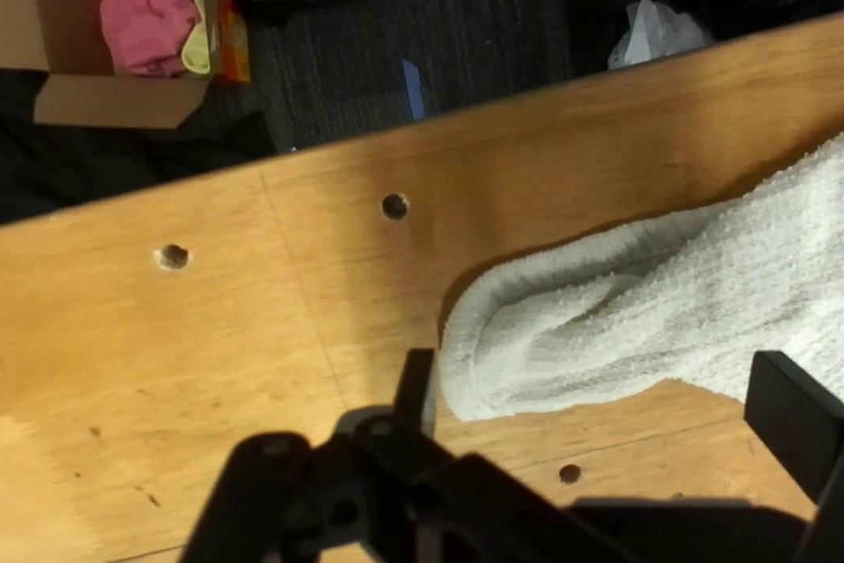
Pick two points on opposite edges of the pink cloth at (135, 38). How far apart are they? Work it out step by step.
True size ~ 13.0 cm
Opposite edges: (104, 38), (187, 38)
Apparent size = 187 - 104 = 83 px
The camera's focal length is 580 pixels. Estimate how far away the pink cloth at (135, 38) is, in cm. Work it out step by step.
Distance from the camera = focal length * true size / apparent size = 580 * 13.0 / 83 = 90.8 cm
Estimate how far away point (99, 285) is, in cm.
21.1
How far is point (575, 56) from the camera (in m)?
1.036
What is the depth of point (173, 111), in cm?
78.4
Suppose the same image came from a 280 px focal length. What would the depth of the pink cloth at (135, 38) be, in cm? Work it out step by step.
Distance from the camera = focal length * true size / apparent size = 280 * 13.0 / 83 = 43.9 cm
